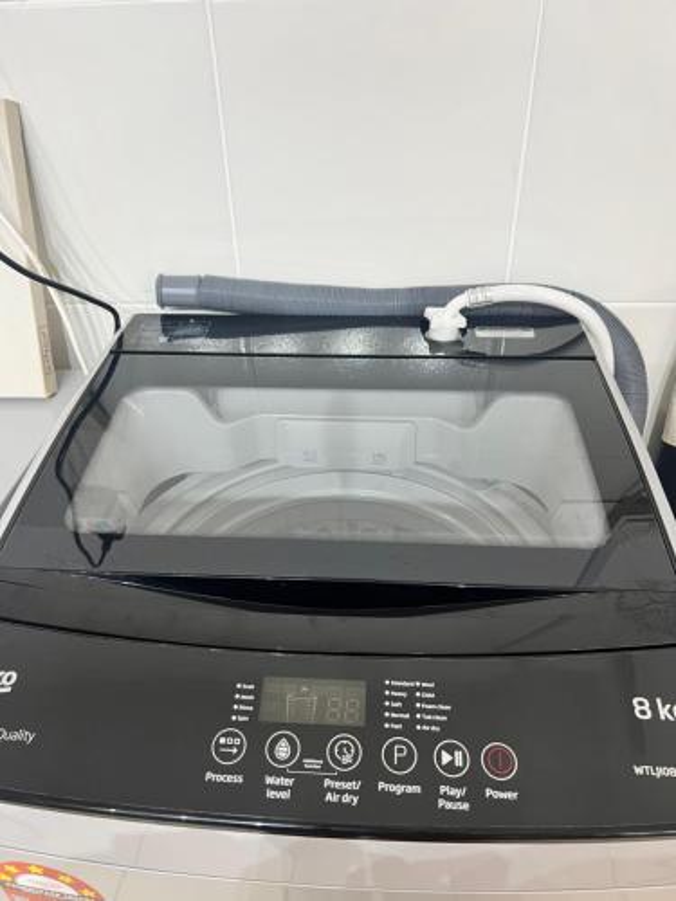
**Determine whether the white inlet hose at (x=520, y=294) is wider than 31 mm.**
no

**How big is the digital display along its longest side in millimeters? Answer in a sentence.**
My estimate is 76 mm.

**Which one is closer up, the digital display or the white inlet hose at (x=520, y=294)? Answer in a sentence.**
The digital display is the nearer one.

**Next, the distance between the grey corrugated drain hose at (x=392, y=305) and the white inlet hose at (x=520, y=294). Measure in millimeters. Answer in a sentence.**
I'd say 138 mm.

